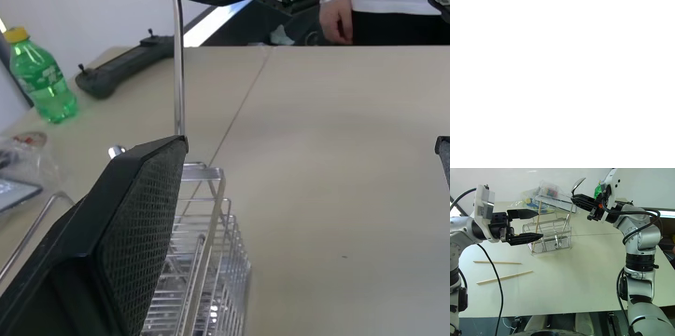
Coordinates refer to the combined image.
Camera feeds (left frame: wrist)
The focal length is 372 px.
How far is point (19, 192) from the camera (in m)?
0.432
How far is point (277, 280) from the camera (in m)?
0.328
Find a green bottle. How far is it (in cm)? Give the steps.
Pixel: (41, 77)
Opposite edges: (8, 29), (68, 118)
Size in pixels = sqrt((68 - 8)^2 + (118 - 29)^2) = 107 px
Real size: about 15.9 cm
Depth = focal length * real size / size in pixels = 372 * 15.9 / 107 = 55.3 cm
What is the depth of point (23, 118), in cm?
62.6
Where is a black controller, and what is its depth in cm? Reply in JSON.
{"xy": [129, 67], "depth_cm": 69.2}
